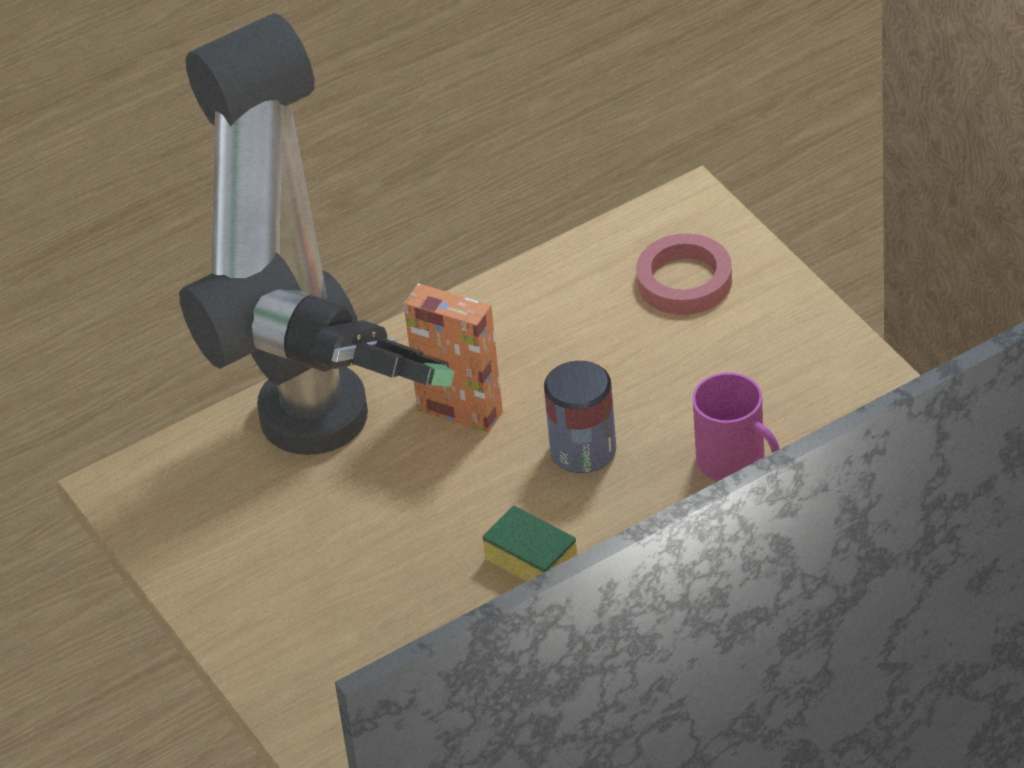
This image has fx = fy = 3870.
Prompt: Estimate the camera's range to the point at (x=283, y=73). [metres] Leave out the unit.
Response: 3.99

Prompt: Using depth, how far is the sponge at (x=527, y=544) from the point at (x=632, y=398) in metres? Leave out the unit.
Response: 0.28

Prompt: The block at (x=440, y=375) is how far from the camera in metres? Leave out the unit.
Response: 3.93

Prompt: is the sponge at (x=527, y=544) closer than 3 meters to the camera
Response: No.

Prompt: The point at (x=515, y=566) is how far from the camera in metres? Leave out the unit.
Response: 4.16

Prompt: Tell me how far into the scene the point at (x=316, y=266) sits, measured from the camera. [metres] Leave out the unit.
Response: 4.18

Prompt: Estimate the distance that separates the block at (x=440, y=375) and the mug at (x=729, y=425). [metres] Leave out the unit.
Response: 0.40

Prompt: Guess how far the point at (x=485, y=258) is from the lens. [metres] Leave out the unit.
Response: 5.88

